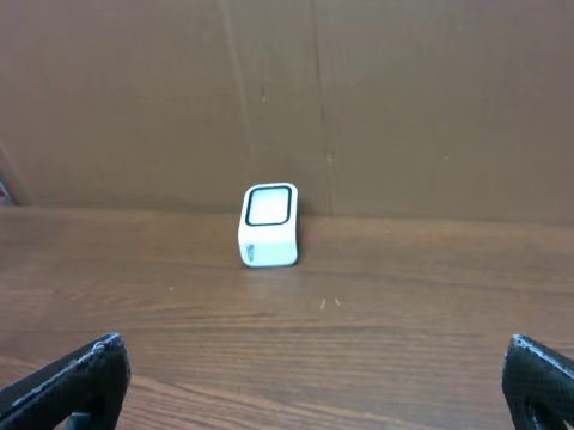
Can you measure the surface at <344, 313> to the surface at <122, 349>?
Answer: Around 441 millimeters
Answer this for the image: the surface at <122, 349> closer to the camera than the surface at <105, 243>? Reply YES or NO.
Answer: YES
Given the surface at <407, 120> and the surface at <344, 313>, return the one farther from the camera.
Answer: The surface at <407, 120>
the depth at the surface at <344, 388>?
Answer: Around 414 millimeters
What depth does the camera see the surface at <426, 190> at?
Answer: Around 645 millimeters
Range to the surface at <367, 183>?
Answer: Around 674 millimeters
